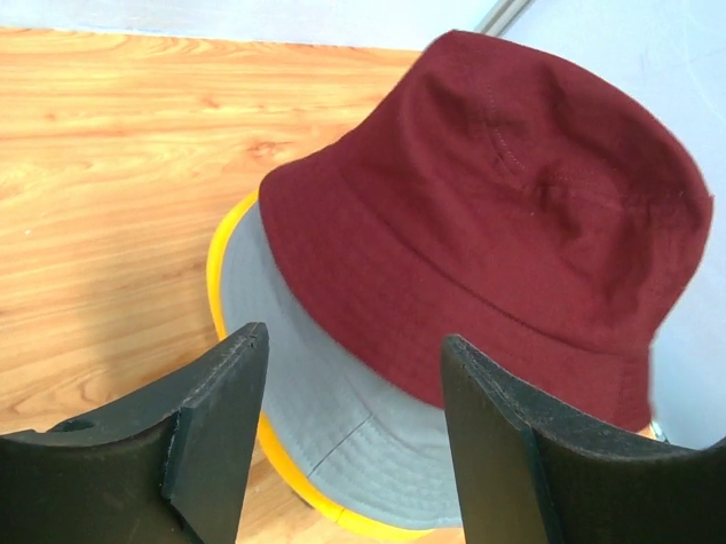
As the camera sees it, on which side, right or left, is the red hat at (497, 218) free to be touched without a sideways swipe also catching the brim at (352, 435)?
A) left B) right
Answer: B
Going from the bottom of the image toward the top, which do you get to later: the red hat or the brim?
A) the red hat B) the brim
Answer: A
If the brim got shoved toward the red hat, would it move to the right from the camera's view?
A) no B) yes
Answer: B
